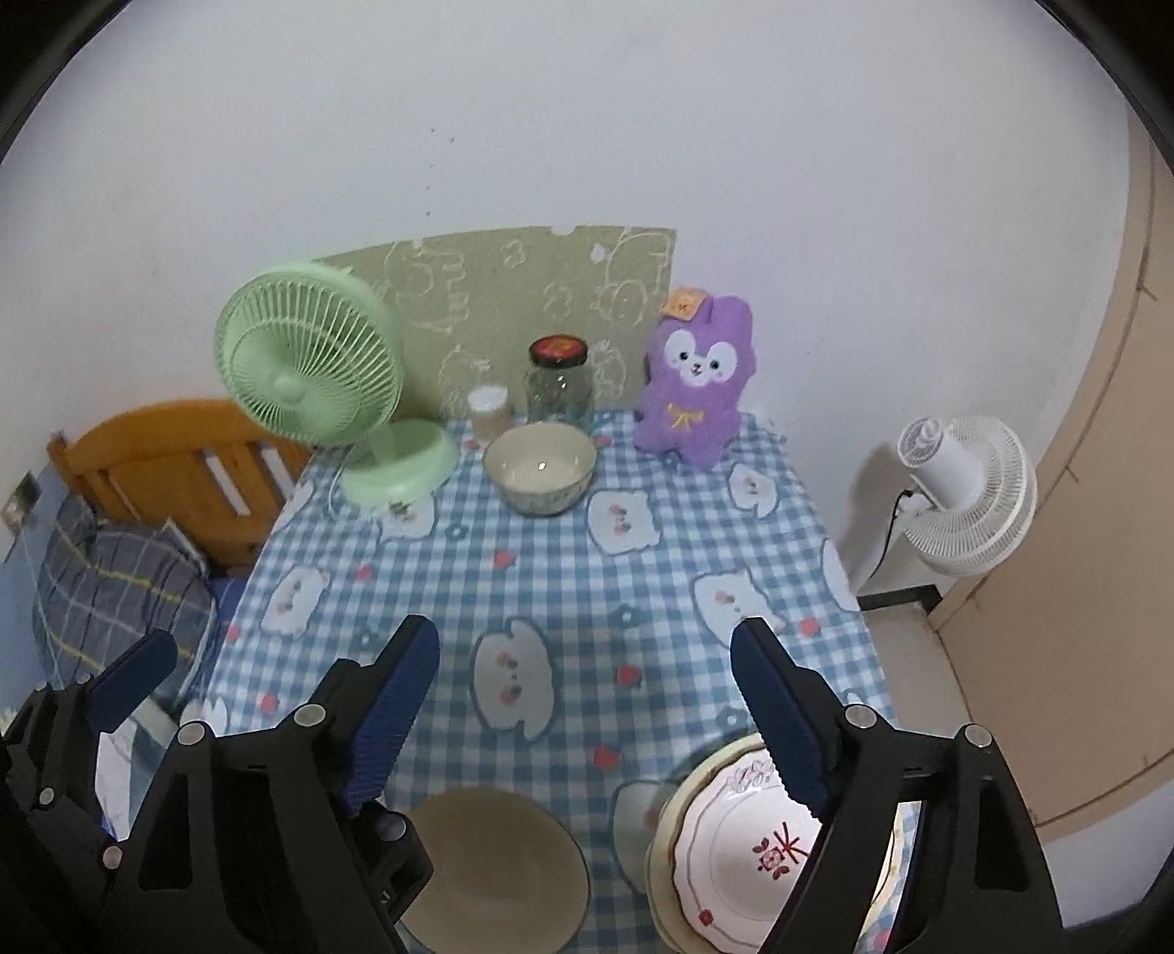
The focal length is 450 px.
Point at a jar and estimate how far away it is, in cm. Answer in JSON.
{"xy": [560, 376], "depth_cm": 52.0}
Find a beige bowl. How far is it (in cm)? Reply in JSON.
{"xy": [540, 465], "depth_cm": 53.1}
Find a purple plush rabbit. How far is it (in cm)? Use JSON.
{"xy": [703, 359], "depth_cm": 51.3}
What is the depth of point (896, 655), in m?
1.08
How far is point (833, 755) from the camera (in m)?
0.06
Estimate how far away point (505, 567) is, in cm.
46.9
